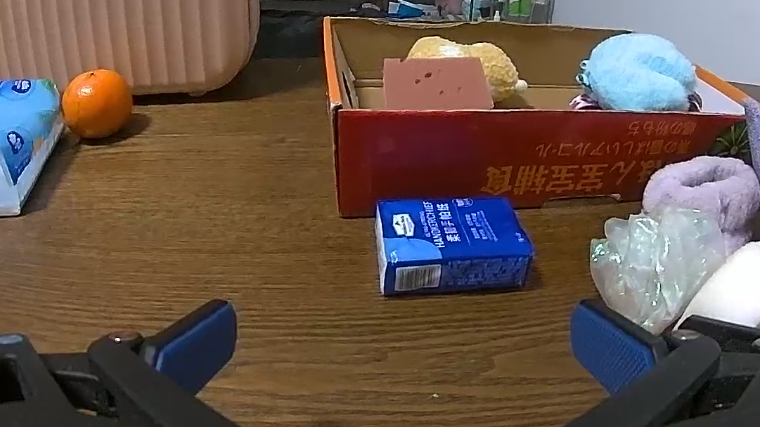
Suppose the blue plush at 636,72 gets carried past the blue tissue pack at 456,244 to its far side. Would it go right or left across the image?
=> left
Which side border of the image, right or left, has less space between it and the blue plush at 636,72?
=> right
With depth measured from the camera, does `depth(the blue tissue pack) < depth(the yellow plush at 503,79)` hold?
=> yes
